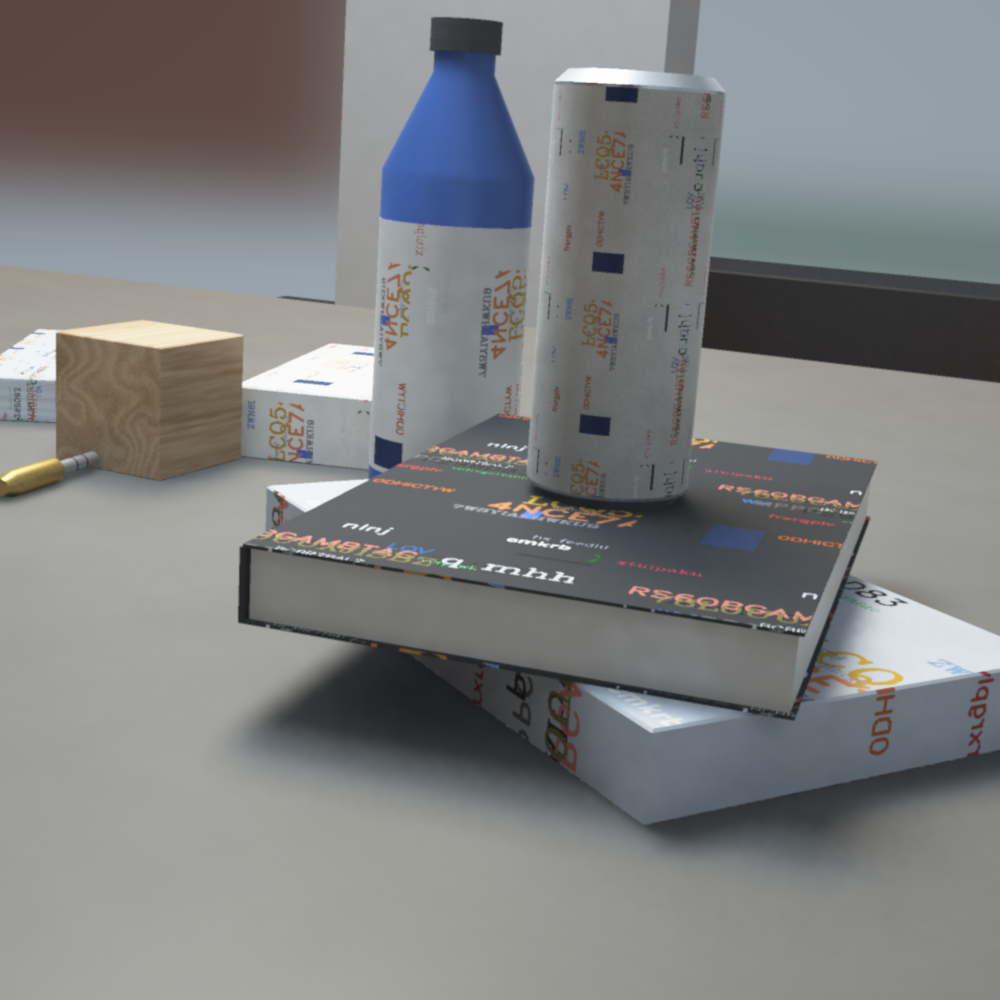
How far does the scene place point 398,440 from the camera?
649 mm

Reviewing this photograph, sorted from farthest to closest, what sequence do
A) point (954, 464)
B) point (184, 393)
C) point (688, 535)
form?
point (954, 464), point (184, 393), point (688, 535)

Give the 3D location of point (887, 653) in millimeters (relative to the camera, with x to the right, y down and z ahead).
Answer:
(111, 44, 434)

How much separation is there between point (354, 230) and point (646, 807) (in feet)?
5.520

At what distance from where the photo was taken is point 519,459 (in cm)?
54.4

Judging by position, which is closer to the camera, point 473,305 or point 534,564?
point 534,564

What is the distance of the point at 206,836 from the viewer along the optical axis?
0.354m

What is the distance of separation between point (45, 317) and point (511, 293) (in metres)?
0.615

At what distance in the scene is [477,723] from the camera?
431mm

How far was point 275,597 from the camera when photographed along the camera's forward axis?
0.420 meters

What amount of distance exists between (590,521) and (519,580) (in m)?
0.070

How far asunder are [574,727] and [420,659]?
0.290 feet

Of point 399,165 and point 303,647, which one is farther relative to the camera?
point 399,165

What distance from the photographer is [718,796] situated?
38.4cm

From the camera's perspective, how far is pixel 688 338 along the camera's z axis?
472mm

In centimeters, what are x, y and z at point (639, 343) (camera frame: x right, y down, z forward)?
(4.3, -4.8, 46.3)

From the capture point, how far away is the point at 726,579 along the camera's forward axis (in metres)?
0.414
